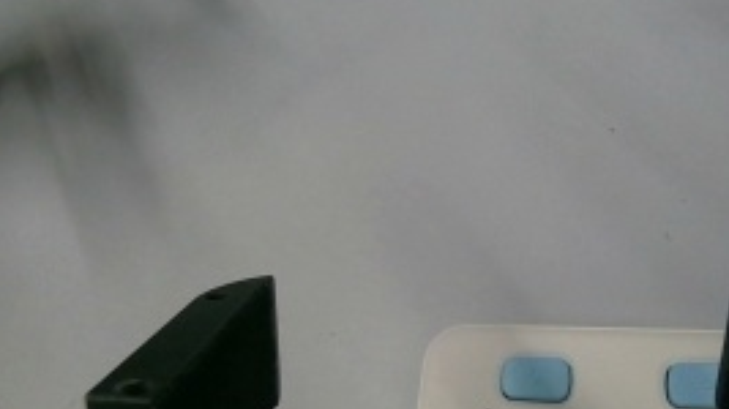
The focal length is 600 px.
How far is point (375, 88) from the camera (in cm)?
25.9
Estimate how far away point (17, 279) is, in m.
0.27
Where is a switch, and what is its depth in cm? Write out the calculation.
Pixel: (536, 380)
Edge pixels: (501, 379), (572, 379)
Apparent span = 572 - 501 = 71 px
True span: about 1.9 cm
Distance from the camera = focal length * true span / apparent span = 600 * 1.9 / 71 = 16.1 cm
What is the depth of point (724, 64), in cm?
21.8
